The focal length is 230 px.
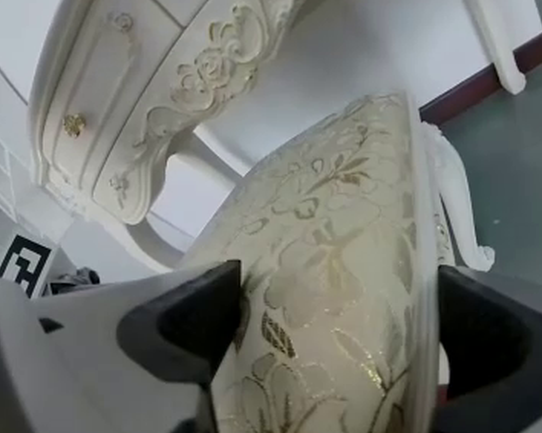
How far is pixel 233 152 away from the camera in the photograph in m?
0.858

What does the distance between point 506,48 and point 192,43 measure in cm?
70.3

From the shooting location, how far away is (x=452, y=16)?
1.055 feet

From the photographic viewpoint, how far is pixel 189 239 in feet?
4.663

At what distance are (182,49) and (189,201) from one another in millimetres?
1009

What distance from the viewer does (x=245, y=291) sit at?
99mm

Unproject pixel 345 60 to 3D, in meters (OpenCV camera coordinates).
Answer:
(0.185, -0.422, 0.510)

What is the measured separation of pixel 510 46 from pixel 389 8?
0.348 meters

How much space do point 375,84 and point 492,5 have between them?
1.257 feet

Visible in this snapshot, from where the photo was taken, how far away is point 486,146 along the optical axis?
1.371 feet

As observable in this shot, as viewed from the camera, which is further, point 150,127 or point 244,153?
point 244,153

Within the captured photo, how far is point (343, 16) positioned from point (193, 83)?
481 millimetres

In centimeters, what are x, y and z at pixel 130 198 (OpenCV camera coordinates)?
(-22.4, -2.0, 36.6)

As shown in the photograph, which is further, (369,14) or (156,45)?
(369,14)

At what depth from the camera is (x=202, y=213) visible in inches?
47.52

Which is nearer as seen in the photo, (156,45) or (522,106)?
(156,45)

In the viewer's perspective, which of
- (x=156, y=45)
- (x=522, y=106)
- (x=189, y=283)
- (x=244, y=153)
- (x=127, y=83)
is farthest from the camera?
(x=244, y=153)

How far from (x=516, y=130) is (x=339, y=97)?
1.722 feet

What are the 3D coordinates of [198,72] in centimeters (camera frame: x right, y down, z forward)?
(-8.2, -13.9, 20.9)

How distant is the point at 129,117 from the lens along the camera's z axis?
271 millimetres

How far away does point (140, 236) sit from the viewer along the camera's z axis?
1.686 feet

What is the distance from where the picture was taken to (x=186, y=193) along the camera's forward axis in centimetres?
111.4

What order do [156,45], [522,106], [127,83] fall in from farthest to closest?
[522,106], [127,83], [156,45]
